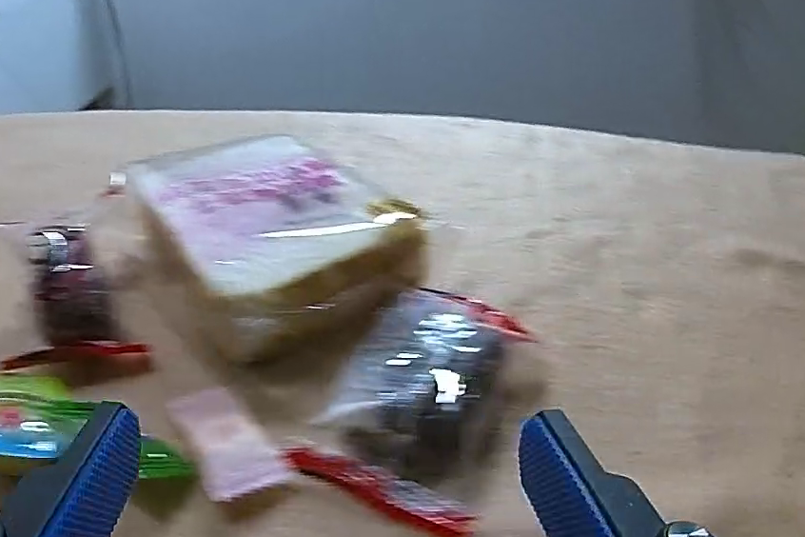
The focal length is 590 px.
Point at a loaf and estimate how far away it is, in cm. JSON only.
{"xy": [284, 239], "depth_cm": 20.2}
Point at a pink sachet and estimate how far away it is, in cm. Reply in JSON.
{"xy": [226, 443], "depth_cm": 16.1}
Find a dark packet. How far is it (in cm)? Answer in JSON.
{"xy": [416, 391], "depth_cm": 15.4}
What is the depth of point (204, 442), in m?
0.16
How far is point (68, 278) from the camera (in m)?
0.19
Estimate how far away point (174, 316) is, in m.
0.22
